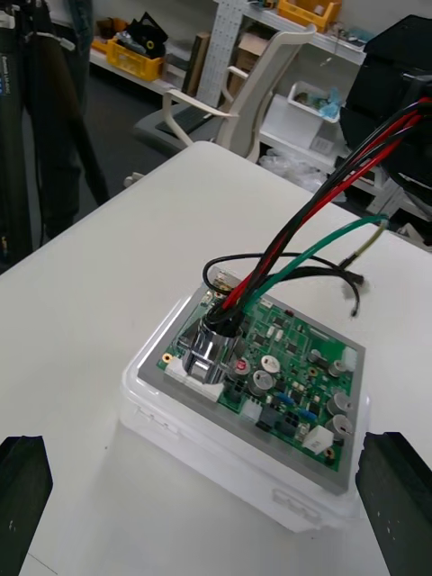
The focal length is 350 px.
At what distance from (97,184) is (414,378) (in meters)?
0.868

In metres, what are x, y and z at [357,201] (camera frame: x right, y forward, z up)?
(1.087, 2.641, 0.643)

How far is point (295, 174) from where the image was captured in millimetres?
2447

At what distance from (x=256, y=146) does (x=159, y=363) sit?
61.71 inches

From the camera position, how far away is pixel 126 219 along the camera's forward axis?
658 mm

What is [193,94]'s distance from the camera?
2535mm

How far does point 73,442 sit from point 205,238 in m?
0.425

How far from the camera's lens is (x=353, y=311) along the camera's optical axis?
656mm

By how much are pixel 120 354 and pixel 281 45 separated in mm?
1131

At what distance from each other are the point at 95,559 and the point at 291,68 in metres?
2.897

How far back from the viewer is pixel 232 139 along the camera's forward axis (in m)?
1.364

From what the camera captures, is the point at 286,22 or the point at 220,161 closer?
the point at 220,161

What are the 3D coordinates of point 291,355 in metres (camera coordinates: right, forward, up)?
(0.076, 0.346, -0.067)

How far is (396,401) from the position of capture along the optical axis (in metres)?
0.540

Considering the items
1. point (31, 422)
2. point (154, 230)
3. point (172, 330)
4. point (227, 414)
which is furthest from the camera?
point (154, 230)

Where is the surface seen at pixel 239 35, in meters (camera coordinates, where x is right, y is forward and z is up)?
(0.175, 2.281, 1.642)

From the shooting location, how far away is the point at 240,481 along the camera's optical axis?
0.349 metres

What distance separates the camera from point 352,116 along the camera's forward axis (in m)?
0.195

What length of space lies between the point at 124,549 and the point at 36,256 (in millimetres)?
412

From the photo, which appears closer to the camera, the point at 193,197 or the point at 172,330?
the point at 172,330

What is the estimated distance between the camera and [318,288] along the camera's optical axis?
2.214 feet

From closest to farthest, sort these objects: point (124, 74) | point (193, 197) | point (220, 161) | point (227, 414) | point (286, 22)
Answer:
point (227, 414)
point (193, 197)
point (220, 161)
point (286, 22)
point (124, 74)

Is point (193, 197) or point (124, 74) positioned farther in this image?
point (124, 74)
